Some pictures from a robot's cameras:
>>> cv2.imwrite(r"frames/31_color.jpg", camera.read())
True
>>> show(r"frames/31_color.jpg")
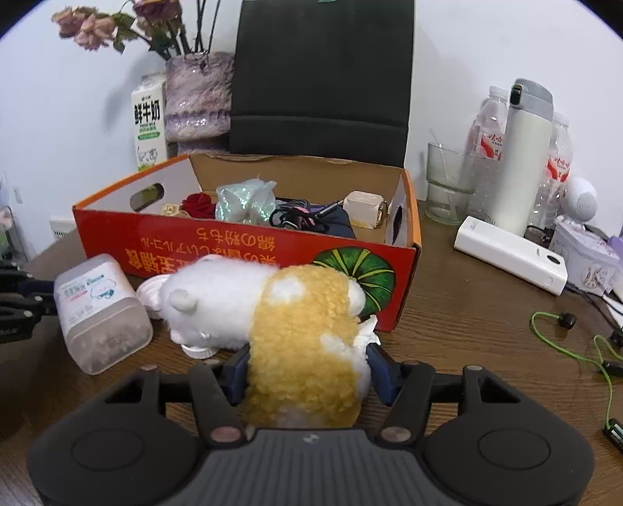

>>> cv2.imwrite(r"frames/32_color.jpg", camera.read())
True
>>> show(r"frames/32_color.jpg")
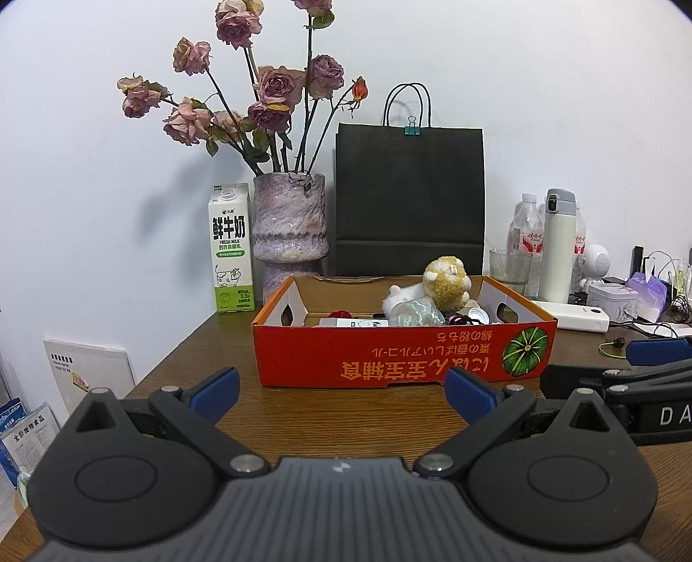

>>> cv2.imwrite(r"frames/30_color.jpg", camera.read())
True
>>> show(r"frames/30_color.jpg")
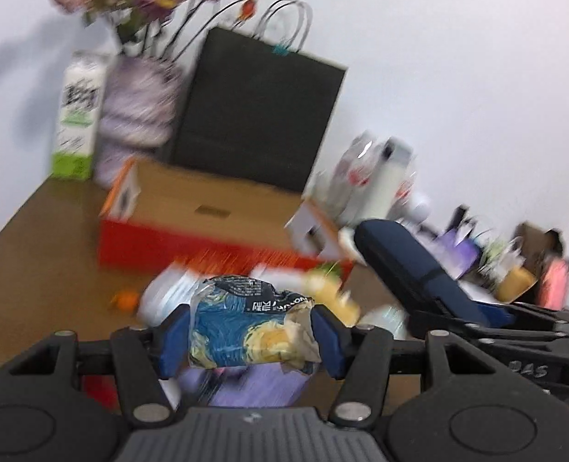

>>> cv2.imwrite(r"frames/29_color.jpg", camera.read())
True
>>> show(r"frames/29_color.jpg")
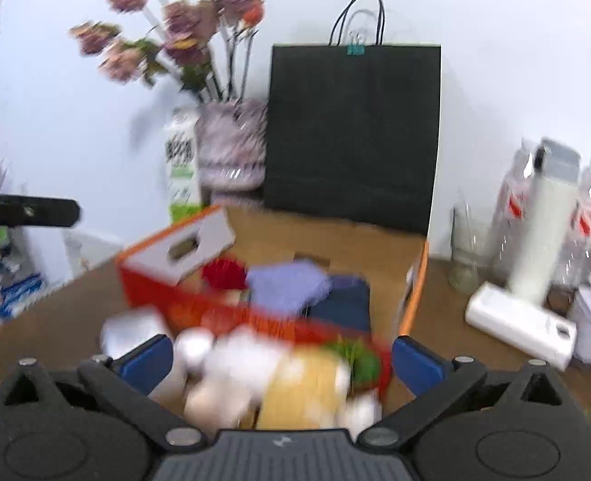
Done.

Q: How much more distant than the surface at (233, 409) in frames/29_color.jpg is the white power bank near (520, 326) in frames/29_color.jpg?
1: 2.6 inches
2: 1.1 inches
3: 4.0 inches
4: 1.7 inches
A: 3
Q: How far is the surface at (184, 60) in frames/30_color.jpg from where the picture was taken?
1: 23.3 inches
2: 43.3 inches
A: 1
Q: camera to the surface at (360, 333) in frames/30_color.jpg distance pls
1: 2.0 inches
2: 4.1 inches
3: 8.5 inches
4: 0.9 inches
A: 2
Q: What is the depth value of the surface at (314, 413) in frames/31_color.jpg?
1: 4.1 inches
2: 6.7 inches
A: 1
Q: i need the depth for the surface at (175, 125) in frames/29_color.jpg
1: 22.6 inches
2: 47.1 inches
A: 1
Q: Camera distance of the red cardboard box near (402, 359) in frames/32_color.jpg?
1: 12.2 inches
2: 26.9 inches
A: 1
